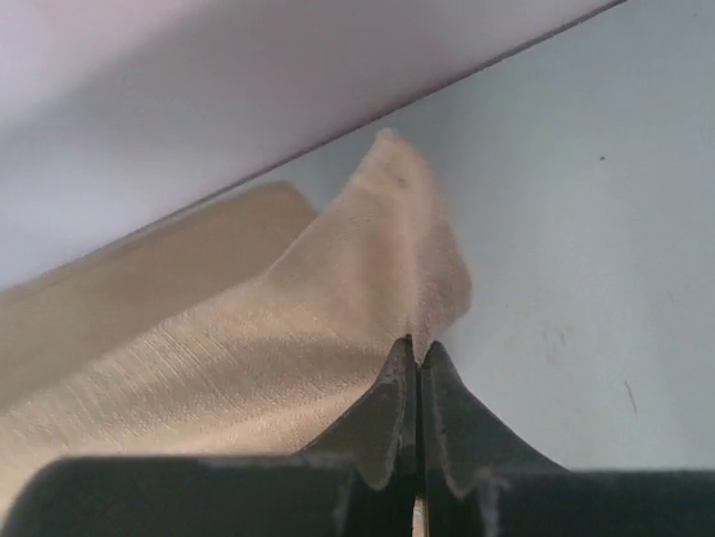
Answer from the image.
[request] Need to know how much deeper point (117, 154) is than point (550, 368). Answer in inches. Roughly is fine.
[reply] 5in
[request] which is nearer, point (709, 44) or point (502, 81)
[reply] Point (709, 44)
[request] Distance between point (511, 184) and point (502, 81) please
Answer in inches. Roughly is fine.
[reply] 4in
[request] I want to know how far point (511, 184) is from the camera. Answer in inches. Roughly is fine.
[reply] 19in
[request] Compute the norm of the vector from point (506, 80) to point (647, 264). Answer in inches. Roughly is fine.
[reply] 8in
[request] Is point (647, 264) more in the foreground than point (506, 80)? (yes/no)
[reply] Yes
